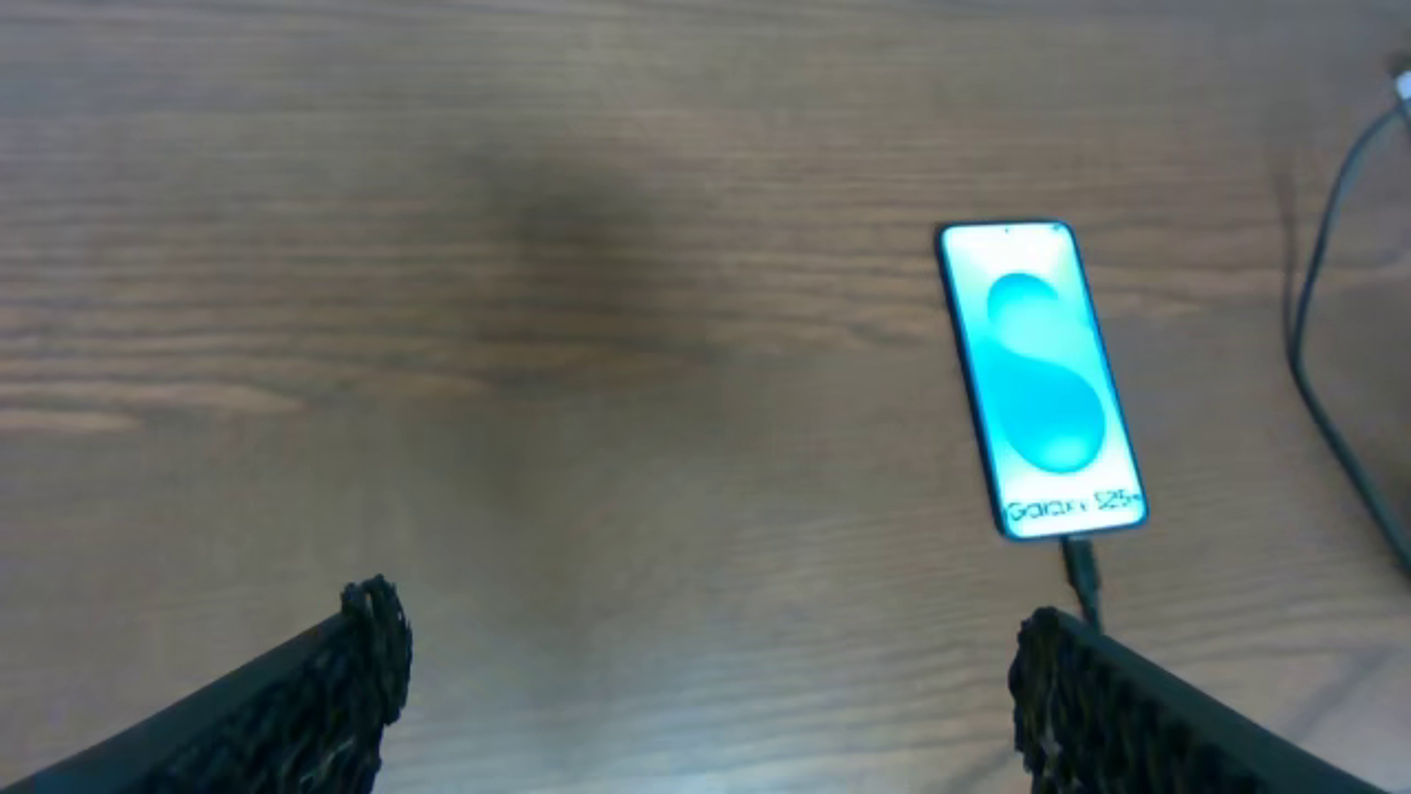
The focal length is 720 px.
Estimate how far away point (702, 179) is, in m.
0.352
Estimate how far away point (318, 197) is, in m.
0.317
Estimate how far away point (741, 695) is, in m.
0.288
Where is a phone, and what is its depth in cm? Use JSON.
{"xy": [1046, 409], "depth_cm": 33.9}
